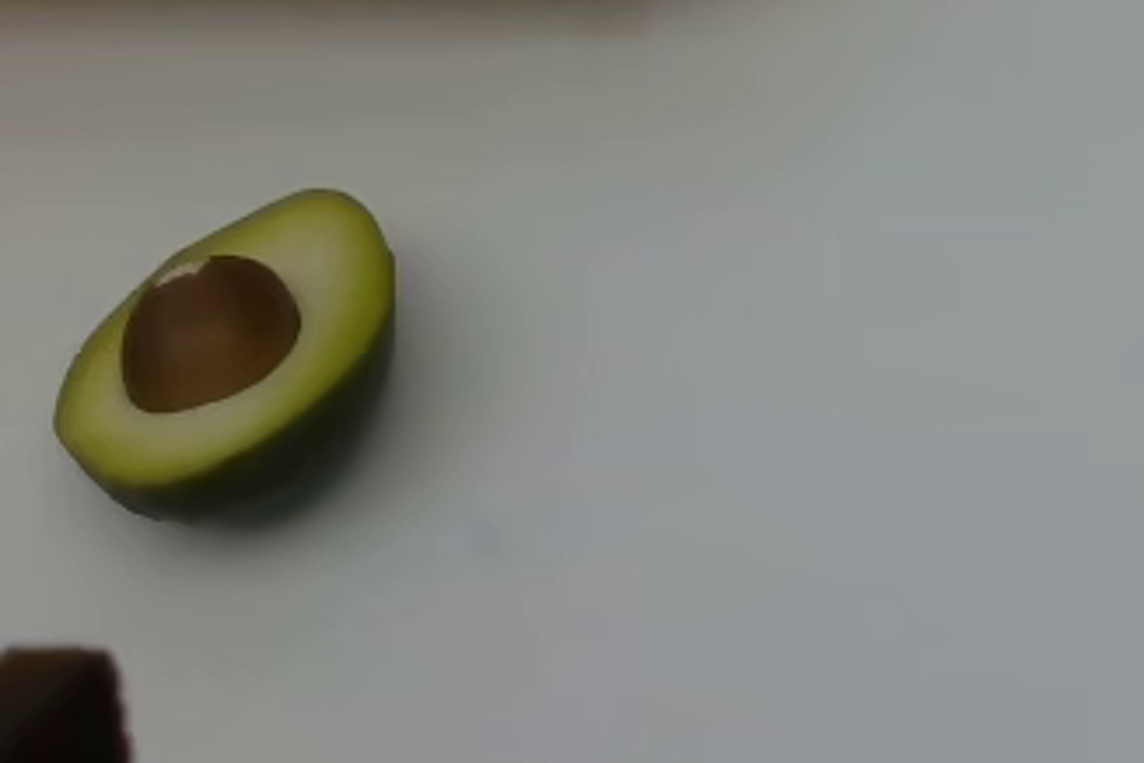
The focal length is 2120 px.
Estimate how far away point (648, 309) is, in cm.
49.2
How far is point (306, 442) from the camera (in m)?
0.430
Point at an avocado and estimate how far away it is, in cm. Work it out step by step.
Position in the image: (222, 348)
Edge pixels: (113, 498), (380, 231)
Span in pixels = √((380 − 113)² + (498 − 231)²) = 378 px
Actual span ≈ 7.9 cm
Depth = focal length × actual span / span in pixels = 2120 × 7.9 / 378 = 44.3 cm
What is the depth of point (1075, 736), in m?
0.421
